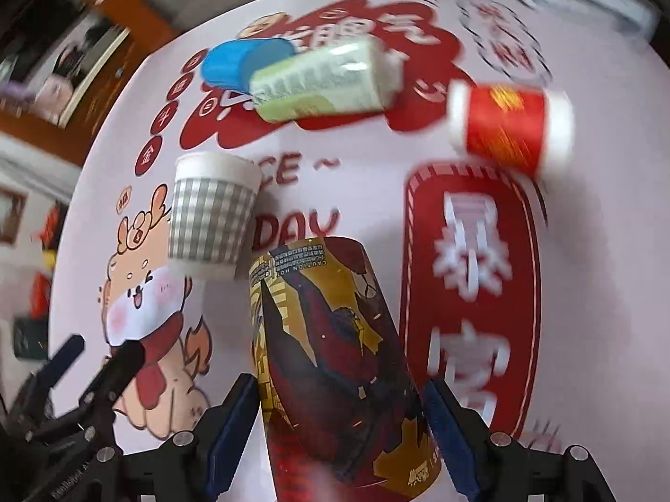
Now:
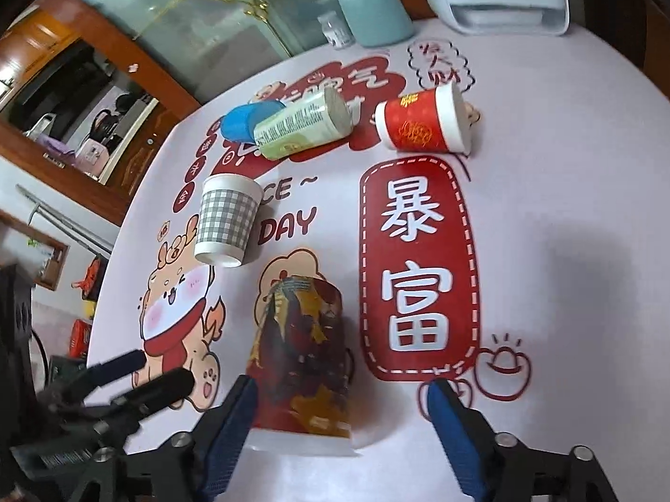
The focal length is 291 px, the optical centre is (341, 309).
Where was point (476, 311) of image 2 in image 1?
[526, 397]
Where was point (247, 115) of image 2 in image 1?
[240, 57]
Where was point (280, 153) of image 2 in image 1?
[286, 116]
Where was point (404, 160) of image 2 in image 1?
[468, 168]
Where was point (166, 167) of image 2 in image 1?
[129, 114]
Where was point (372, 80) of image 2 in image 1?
[415, 33]
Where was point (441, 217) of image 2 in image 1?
[509, 269]
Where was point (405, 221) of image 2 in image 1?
[465, 265]
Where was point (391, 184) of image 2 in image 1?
[449, 201]
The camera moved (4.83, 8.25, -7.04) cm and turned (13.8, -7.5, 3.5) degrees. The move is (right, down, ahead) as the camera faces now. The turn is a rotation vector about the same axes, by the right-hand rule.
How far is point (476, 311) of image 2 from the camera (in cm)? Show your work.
Match in image 1: (526, 397)
Lens distortion: too large to triangulate
Depth ≈ 19.4 cm
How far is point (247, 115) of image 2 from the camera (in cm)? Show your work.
Match in image 1: (240, 57)
Lens distortion: too large to triangulate
Depth ≈ 31.1 cm
